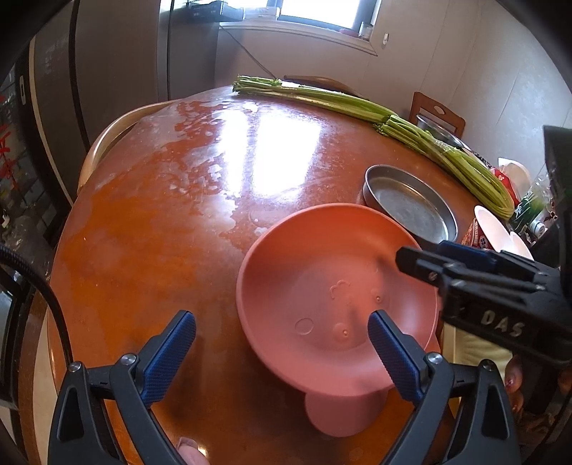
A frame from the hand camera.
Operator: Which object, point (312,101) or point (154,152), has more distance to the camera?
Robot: point (312,101)
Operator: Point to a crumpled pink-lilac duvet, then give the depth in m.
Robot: I can't find the crumpled pink-lilac duvet in this picture.
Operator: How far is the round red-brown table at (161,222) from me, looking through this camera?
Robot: 0.169 m
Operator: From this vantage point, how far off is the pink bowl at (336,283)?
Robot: 0.159 m
